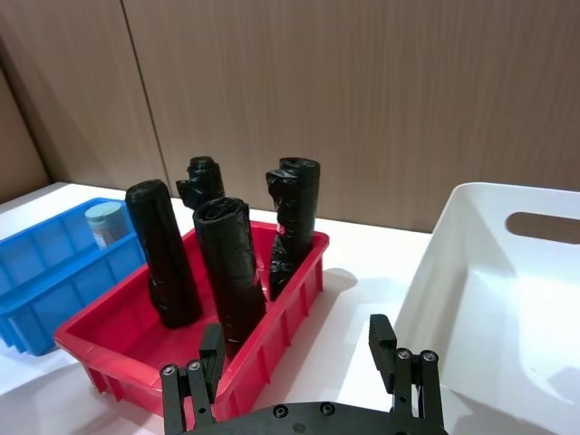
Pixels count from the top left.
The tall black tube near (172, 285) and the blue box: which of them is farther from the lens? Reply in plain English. Farther: the blue box
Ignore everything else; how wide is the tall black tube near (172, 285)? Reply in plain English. The tall black tube near (172, 285): about 3.7 cm.
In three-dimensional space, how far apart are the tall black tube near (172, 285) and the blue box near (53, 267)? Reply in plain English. I'd say 28.2 cm.
